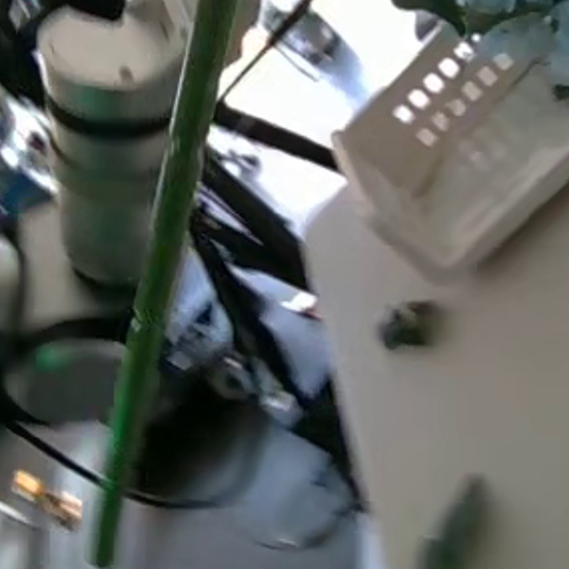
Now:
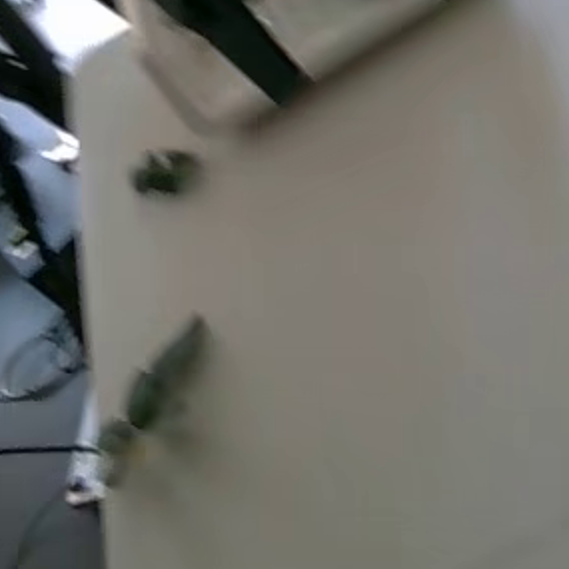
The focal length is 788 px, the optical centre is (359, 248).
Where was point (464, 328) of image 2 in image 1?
out of view
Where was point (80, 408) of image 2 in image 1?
[357, 550]
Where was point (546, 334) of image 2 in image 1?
out of view
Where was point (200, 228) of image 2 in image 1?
[456, 379]
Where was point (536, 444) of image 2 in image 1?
out of view
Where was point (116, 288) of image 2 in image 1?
[385, 452]
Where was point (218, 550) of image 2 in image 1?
out of view
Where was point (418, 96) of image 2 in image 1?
out of view
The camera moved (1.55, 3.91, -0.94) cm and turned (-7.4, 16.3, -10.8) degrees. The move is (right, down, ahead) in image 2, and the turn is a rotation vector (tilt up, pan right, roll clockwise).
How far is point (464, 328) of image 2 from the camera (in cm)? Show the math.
Same point in image 1: out of view, so can't triangulate
Estimated depth ≈ 51.4 cm
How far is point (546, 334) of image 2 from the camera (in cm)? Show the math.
Same point in image 1: out of view, so can't triangulate
Estimated depth ≈ 48.4 cm
